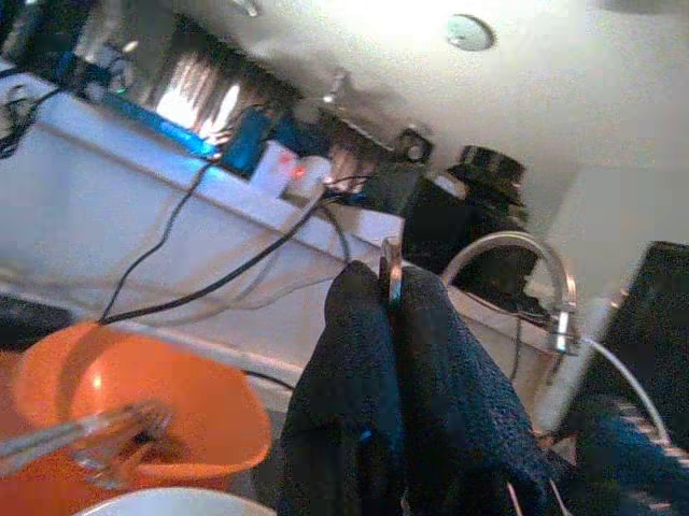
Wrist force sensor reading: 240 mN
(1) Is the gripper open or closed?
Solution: It looks closed.
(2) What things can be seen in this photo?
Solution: There is an orange bowl, a curved metal faucet, black and white cables, a white ledge with items on it, part of a white round object, and a dark gripper.
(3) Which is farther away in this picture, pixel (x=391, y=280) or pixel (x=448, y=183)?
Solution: pixel (x=448, y=183)
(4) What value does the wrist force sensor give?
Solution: 240 mN
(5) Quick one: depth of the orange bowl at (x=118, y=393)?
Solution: approximately 38.6cm
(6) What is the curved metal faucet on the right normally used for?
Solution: It is normally used to run water into a sink.
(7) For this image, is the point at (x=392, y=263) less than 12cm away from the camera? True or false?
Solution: true
